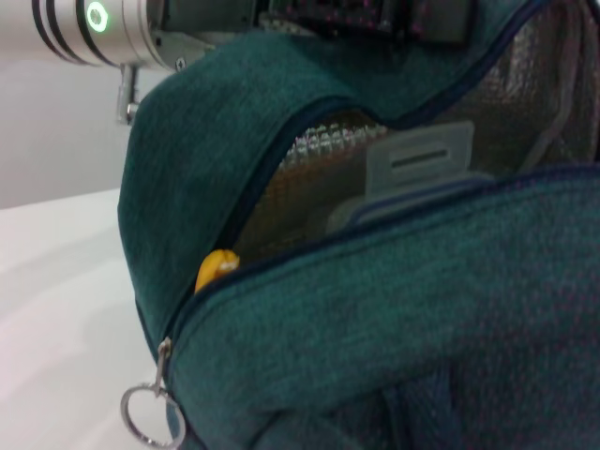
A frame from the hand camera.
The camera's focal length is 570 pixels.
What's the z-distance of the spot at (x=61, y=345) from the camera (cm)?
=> Looks like 40.6 centimeters.
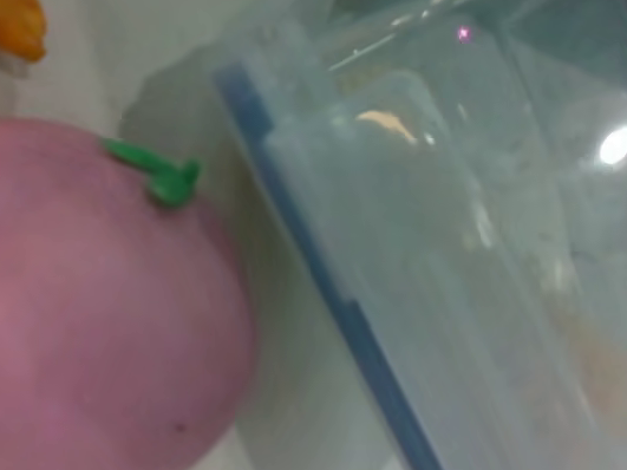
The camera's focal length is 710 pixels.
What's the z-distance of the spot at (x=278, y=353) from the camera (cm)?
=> Looks like 23.4 centimeters.
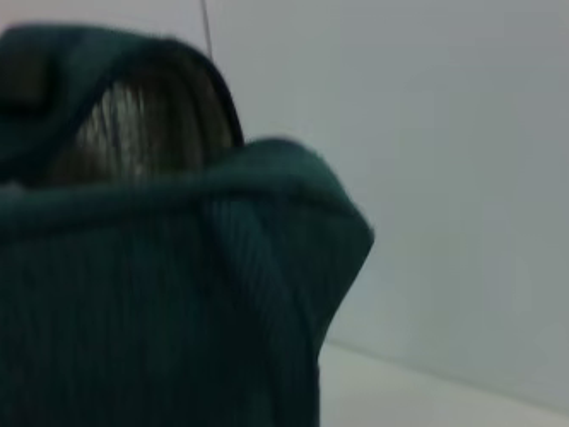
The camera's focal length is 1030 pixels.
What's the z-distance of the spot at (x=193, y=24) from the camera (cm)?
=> Looks like 65.2 centimeters.
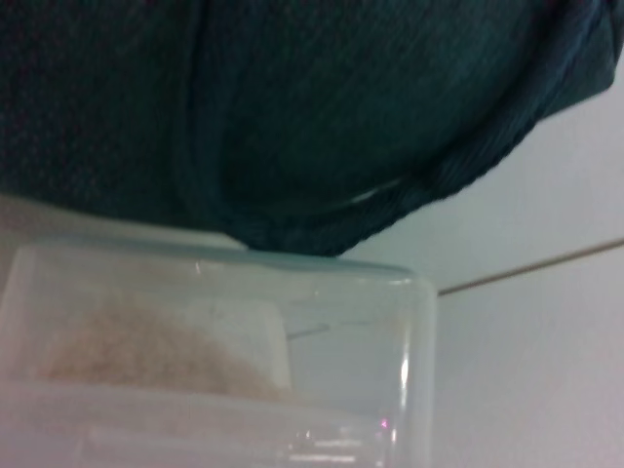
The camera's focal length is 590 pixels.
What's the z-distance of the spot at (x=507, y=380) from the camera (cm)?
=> Looks like 31.4 centimeters.
